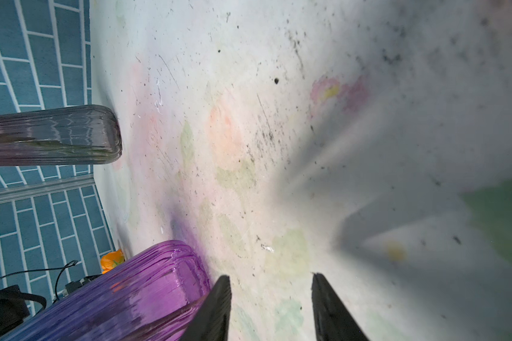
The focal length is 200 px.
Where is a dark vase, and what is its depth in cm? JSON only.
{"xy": [72, 135], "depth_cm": 35.1}
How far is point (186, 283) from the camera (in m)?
0.225
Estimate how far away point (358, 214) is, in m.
0.096
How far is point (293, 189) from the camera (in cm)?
12.0
